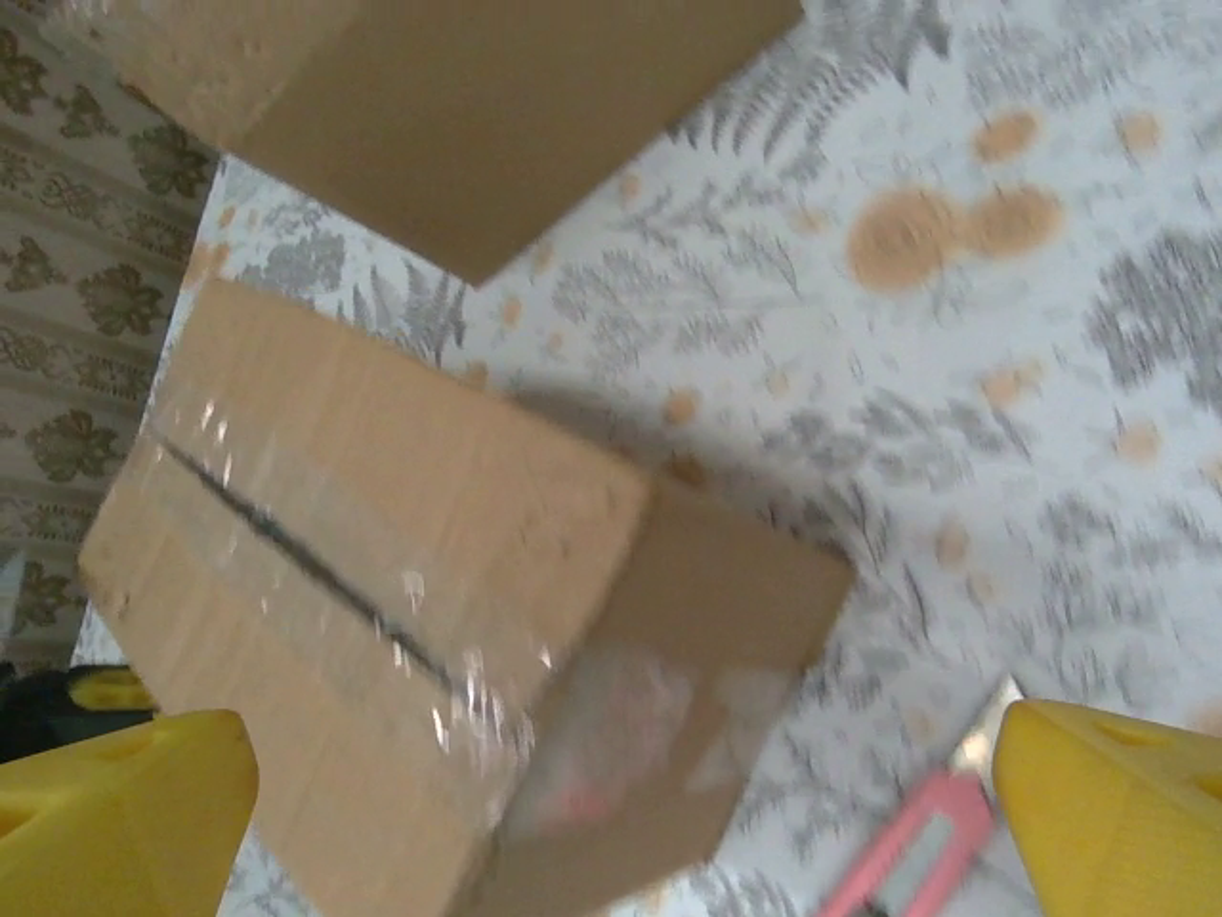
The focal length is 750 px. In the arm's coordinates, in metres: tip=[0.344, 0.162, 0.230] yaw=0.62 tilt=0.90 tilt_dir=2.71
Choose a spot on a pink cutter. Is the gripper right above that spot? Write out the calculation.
Pink cutter: at (919, 858)
Where the gripper would land: (942, 708)
Offset right in the picture ≈ -0.015 m
Offset up in the picture ≈ -0.050 m
Picture right, in the arm's axes = (cos(yaw), sin(yaw)) = (cos(0.62), sin(0.62)) = (0.814, 0.581)
Picture up, in the arm's axes = (-sin(yaw), cos(yaw)) = (-0.581, 0.814)
Move = offset right × picture right + offset up × picture up = -0.015 × (0.814, 0.581) + (-0.050) × (-0.581, 0.814) = (0.017, -0.049) m
Goal = tip + move = (0.344, 0.162) + (0.017, -0.049) = (0.361, 0.113) m
Distance to move = √(0.017² + (-0.049)²) = 0.052 m
Lined up (within 0.02 m)? 0.052 ≥ 0.02, so no
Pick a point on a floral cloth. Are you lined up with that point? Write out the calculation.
Floral cloth: at (898, 300)
Where the gripper would land: (942, 708)
Offset right in the picture ≈ 0.006 m, ignoring height (the point only appears left of the landing spot because of the viewpoint)
Offset up in the picture ≈ 0.162 m
Picture right, in the arm's axes = (cos(yaw), sin(yaw)) = (cos(0.62), sin(0.62)) = (0.814, 0.581)
Picture up, in the arm's axes = (-sin(yaw), cos(yaw)) = (-0.581, 0.814)
Move = offset right × picture right + offset up × picture up = 0.006 × (0.814, 0.581) + 0.162 × (-0.581, 0.814) = (-0.089, 0.135) m
Goal = tip + move = (0.344, 0.162) + (-0.089, 0.135) = (0.255, 0.297) m
Distance to move = √((-0.089)² + 0.135²) = 0.162 m
Lined up (within 0.02 m)? 0.162 ≥ 0.02, so no
